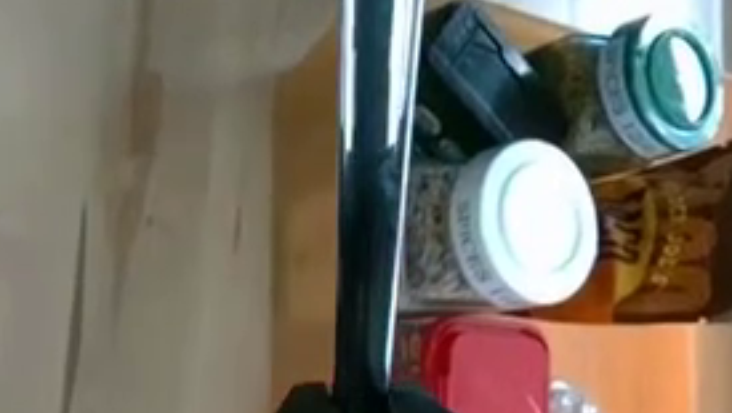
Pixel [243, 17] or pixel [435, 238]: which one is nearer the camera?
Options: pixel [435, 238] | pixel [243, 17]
pixel [435, 238]
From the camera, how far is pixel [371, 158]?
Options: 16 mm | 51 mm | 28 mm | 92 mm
92 mm
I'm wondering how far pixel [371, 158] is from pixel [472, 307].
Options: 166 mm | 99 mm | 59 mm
166 mm
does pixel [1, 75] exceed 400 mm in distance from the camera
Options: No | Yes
No
